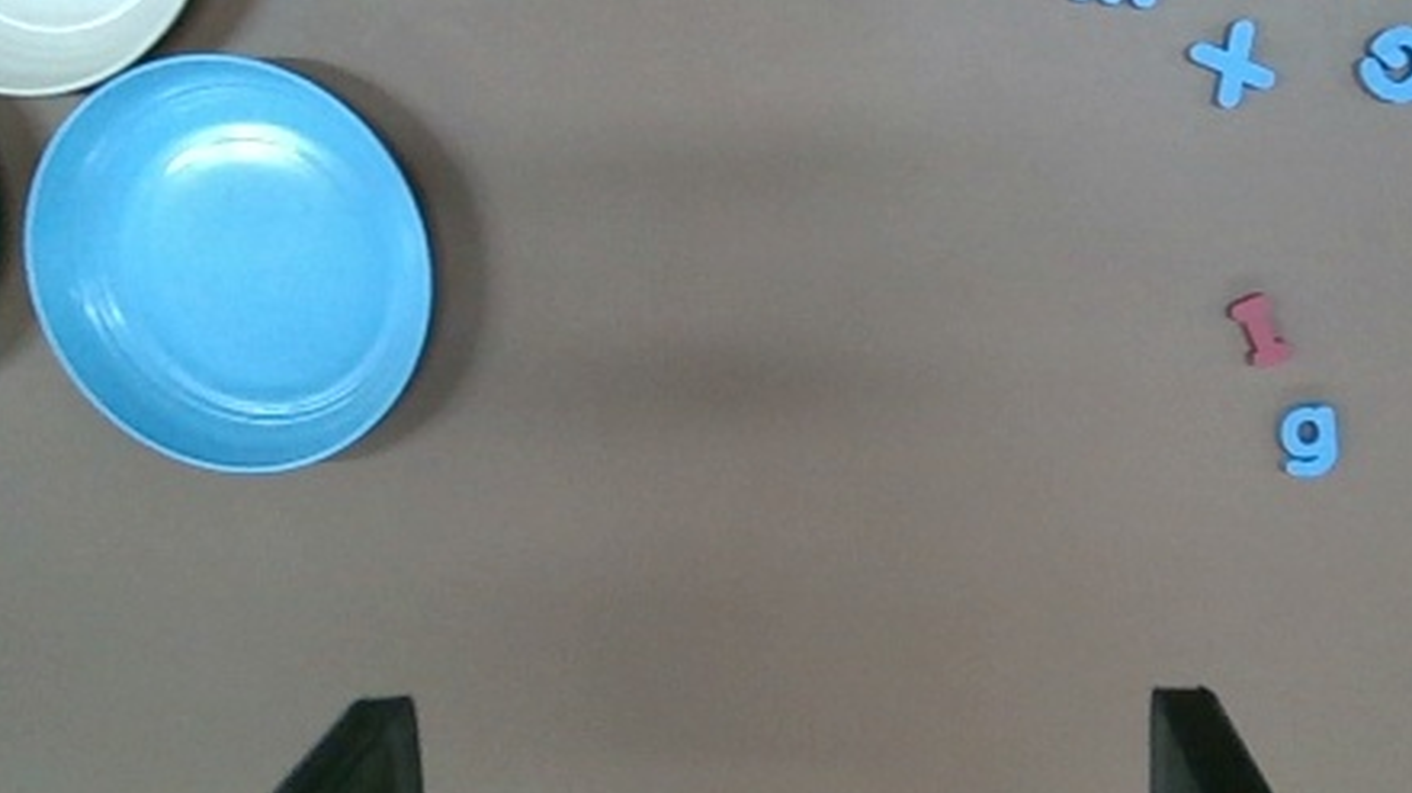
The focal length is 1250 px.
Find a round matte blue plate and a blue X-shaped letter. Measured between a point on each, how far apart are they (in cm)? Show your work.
Round matte blue plate: pixel (232, 284), depth ≈ 59.6 cm
Blue X-shaped letter: pixel (1230, 59), depth ≈ 53.6 cm
Gap in the image plane ≈ 47.4 cm
Depth gap = 59.6 − 53.6 = 6.0 cm
Distance = √(gap in the image plane² + depth gap²) = √(47.4² + 6.0²) = 47.8 cm
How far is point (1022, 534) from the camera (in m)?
0.588
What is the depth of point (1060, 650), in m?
0.597
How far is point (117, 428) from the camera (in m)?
0.625
